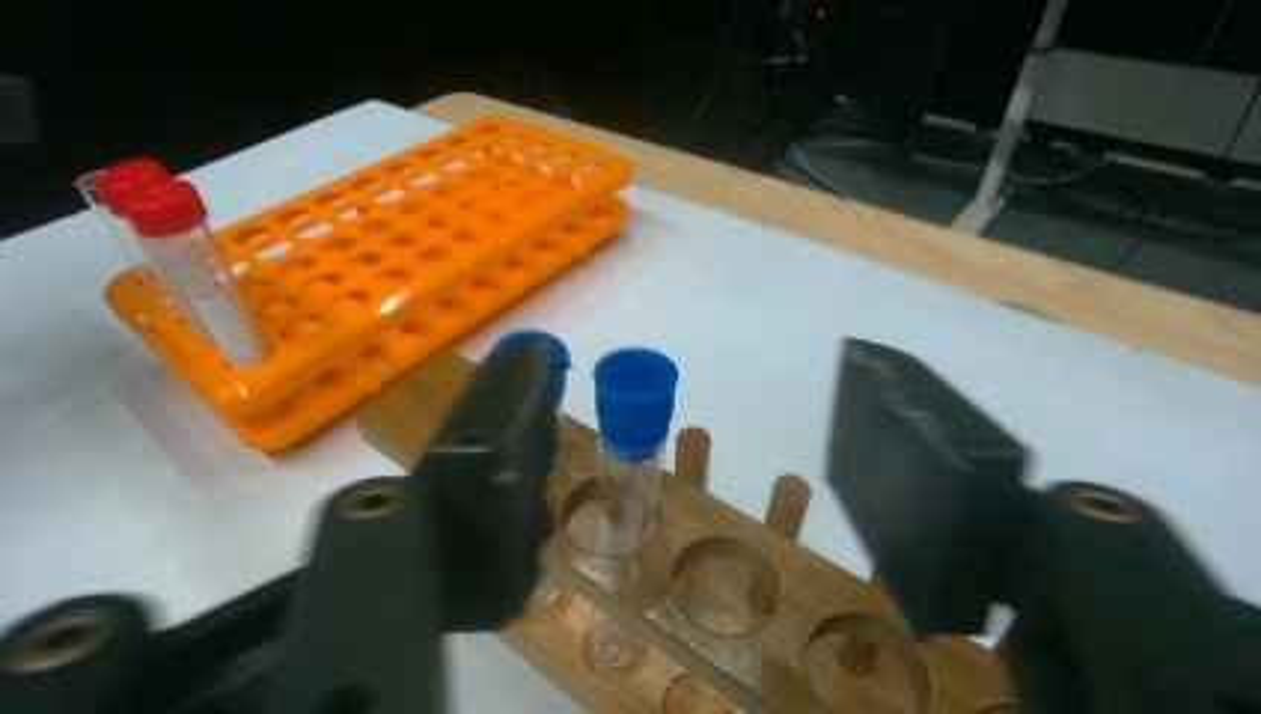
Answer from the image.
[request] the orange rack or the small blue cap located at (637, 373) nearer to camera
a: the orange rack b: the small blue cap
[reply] b
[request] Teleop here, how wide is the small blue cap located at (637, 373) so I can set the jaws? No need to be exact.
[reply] 14 millimetres
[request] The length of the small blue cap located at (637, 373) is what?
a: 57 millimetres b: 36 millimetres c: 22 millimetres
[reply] c
